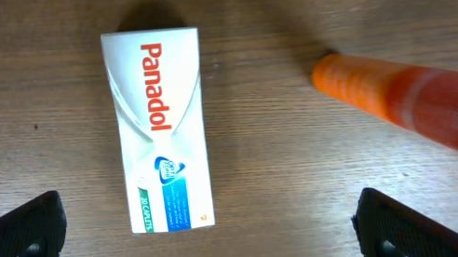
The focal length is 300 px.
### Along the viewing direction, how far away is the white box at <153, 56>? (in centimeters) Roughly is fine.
16

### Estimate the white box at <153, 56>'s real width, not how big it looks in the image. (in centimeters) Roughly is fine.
5

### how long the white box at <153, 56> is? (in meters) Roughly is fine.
0.12

